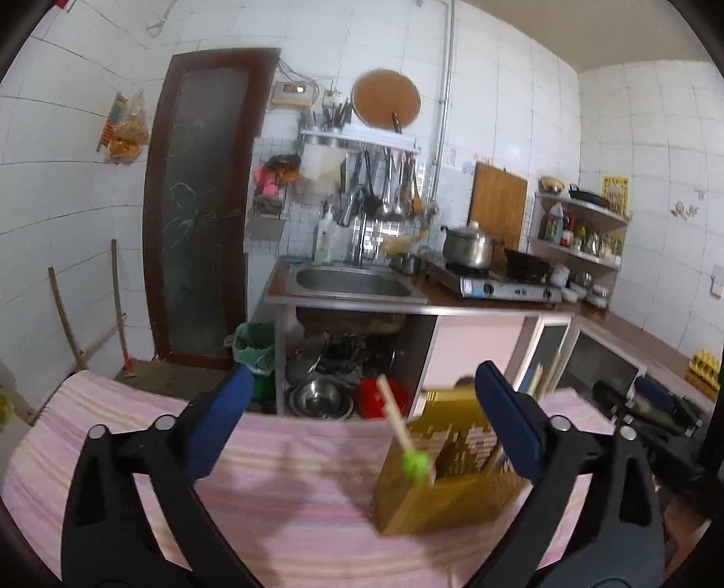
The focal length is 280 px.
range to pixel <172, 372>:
138.6 centimetres
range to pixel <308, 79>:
111.0 centimetres
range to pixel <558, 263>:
170.4 centimetres
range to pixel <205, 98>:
104.6 centimetres
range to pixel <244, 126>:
114.6 centimetres
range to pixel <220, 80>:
102.7 centimetres
